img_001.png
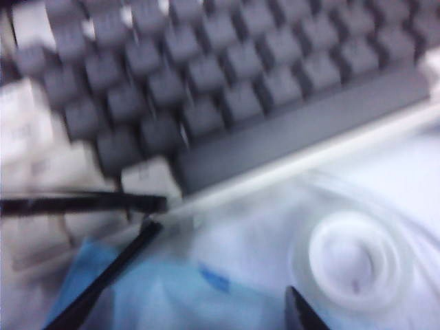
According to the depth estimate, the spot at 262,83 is 13.8 cm from the camera.
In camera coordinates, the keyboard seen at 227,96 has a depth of 13.5 cm.
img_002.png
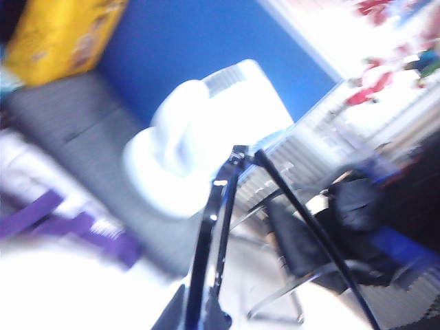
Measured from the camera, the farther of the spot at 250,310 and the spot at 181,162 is the spot at 250,310.
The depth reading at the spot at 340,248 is 155.3 cm.
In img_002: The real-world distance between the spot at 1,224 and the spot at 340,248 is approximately 148.9 cm.
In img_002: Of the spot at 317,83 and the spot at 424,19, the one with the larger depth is the spot at 424,19.
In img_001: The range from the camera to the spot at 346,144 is 13.7 cm.
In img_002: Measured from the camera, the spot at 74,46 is 57.1 cm away.
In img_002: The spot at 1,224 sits 36.7 cm from the camera.
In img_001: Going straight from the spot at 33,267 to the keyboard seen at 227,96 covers 10.4 cm.
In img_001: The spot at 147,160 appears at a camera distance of 13.1 cm.
